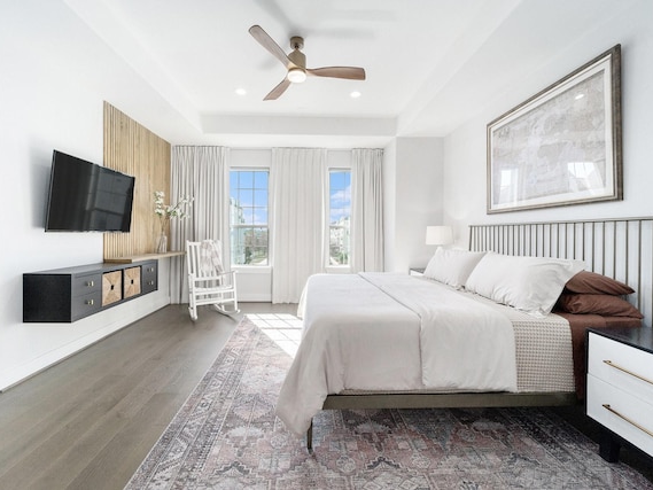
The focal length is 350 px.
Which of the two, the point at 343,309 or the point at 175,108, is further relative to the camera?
the point at 175,108

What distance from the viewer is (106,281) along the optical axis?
9.61 ft

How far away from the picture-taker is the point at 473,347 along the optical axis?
1824 mm

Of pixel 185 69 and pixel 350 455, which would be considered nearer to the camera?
pixel 350 455

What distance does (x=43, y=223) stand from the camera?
2.72 metres

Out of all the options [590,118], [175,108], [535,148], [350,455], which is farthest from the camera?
[175,108]

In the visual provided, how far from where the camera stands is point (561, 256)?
8.90 ft

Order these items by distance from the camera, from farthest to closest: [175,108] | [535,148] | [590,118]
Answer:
[175,108] > [535,148] > [590,118]

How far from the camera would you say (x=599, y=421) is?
1735 mm

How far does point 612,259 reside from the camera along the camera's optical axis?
230 centimetres

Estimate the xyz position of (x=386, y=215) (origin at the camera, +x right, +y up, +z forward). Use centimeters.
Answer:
(95, 47, 556)

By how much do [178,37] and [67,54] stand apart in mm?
857

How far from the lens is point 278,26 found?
2.80m

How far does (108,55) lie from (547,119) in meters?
3.54

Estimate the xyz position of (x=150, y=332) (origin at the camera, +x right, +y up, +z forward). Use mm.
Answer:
(-1933, -960, 3764)

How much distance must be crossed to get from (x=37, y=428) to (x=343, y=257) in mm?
4462

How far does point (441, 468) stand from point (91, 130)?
13.1ft

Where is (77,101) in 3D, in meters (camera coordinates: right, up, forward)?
(-2.30, 1.32, 3.13)

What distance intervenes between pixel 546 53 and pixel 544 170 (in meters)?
0.90

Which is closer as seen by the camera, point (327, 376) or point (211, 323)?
point (327, 376)

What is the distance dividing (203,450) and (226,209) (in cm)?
419

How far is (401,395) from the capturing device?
1.81 metres

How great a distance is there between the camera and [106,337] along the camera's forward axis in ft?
11.5
